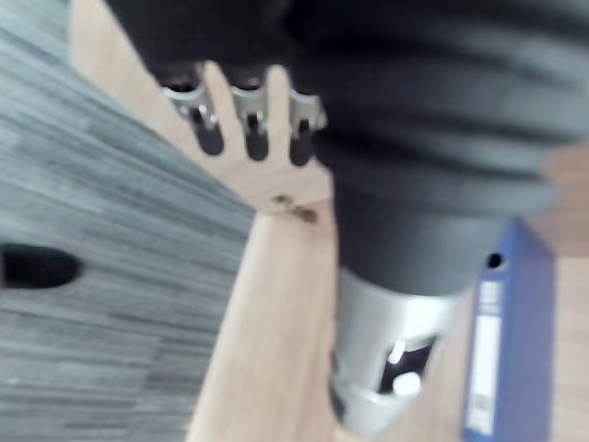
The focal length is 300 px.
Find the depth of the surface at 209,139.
About 0.143m

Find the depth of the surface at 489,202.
About 0.061m

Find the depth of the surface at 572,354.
About 0.444m

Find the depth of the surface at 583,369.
About 0.429m

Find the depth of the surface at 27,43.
About 0.510m

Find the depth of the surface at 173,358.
About 0.586m

